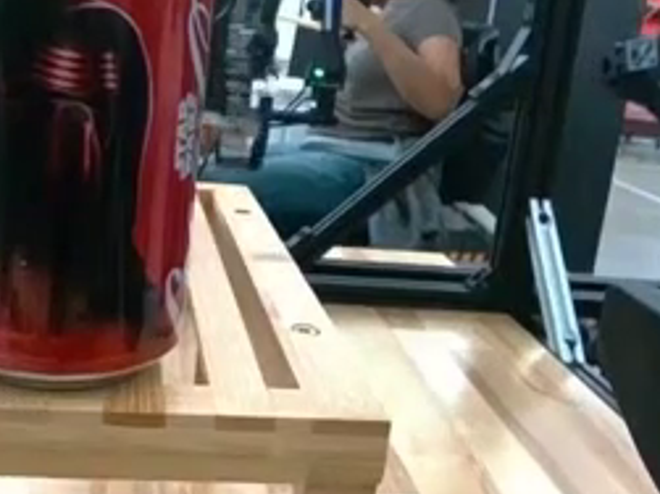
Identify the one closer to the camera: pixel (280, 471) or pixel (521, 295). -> pixel (280, 471)
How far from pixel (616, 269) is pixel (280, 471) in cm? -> approx. 415.9 cm
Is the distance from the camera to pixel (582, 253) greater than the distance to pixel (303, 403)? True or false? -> true
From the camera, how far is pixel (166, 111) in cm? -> approx. 19.2 cm
